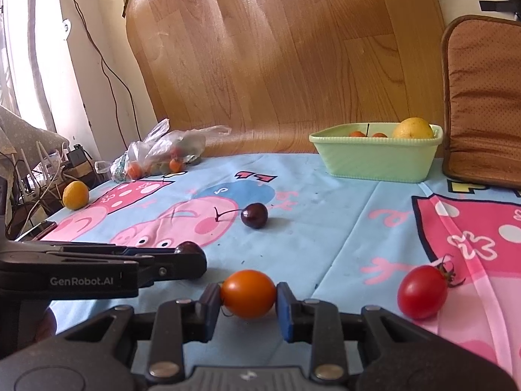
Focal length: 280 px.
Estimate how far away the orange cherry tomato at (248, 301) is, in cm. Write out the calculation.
Real size ≈ 2.5 cm
Opposite edges: (248, 269), (248, 319)
Apparent size = 319 - 269 = 50 px
Depth = focal length * real size / apparent size = 280 * 2.5 / 50 = 14.0 cm
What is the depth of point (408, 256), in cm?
17.3
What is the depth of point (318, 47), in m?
0.399
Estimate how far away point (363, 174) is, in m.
0.314
